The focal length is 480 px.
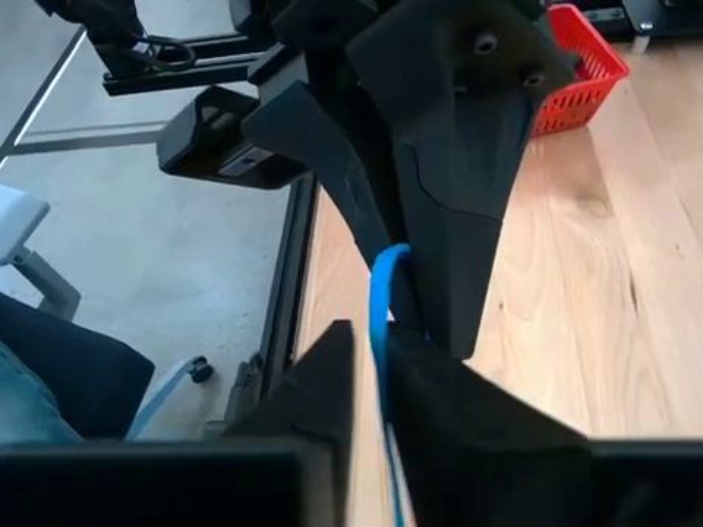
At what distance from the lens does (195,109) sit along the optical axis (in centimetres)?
15.6

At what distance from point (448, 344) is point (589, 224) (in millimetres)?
308

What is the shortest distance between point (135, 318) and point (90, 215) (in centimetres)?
53.7

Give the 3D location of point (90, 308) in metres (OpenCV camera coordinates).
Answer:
(-0.818, 0.140, 1.445)

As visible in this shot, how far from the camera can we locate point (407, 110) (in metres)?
0.109

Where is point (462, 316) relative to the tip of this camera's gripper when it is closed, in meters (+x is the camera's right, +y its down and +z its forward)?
(0.021, -0.005, 0.005)

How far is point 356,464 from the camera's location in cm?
30.0

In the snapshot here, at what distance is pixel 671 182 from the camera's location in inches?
15.06

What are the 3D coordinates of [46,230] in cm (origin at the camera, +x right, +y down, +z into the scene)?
(-111.7, -12.0, 167.7)

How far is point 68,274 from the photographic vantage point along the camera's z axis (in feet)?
5.043

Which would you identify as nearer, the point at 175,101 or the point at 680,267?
the point at 680,267

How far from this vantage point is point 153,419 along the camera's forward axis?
120.9 cm

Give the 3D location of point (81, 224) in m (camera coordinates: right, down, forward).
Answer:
(-0.973, -0.140, 1.660)

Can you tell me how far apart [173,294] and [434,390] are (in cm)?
146.3

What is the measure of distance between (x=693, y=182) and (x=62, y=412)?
77.1 centimetres

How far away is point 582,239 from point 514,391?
134 mm

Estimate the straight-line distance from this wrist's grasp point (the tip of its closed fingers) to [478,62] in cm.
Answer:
6.9

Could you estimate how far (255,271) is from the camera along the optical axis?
142.8 centimetres

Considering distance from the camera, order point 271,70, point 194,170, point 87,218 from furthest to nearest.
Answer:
point 87,218 > point 194,170 > point 271,70

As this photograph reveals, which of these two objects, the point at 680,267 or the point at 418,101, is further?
the point at 680,267

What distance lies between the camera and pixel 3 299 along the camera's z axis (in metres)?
0.815

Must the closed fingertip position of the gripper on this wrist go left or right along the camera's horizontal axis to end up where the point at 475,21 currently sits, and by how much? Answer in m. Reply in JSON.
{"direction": "right", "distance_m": 0.021}

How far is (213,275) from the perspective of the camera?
1442mm

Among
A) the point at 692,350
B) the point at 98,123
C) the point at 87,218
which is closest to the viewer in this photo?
the point at 692,350

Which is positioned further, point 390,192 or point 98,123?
point 98,123

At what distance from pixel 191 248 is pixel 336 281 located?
1251mm

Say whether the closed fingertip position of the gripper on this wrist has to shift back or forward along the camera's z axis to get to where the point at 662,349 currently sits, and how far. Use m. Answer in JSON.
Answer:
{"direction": "forward", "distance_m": 0.202}
